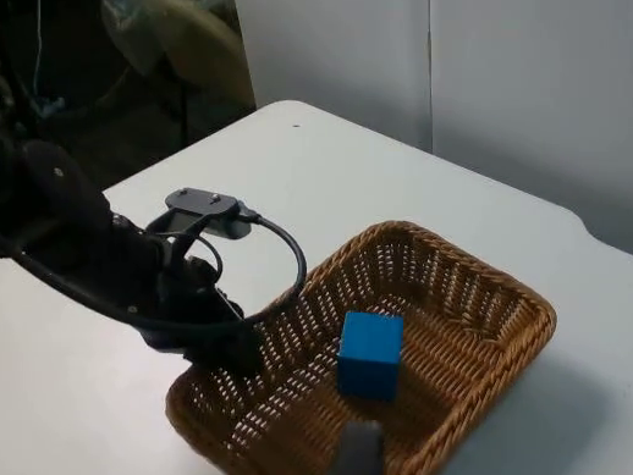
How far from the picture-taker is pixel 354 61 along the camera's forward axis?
3.511ft

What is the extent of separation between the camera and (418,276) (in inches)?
28.39

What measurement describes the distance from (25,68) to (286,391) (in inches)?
106.90

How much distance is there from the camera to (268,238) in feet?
2.819

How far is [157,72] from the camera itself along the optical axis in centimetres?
248.4

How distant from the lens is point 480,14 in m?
0.858

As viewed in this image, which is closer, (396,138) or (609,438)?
(609,438)

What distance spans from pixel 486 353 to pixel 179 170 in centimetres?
51.6

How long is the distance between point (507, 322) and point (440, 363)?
0.230 feet

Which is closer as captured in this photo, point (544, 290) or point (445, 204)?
point (544, 290)

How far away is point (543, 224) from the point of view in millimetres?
829

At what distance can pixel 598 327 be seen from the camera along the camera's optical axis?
0.692 metres

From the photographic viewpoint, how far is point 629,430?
59.7 cm

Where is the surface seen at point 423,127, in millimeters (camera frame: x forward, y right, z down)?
(1032, 148, -152)

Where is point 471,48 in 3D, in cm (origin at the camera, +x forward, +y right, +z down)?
(89.5, 18.4, -22.5)

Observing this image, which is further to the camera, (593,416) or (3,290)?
(3,290)

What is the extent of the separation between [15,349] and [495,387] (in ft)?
1.565
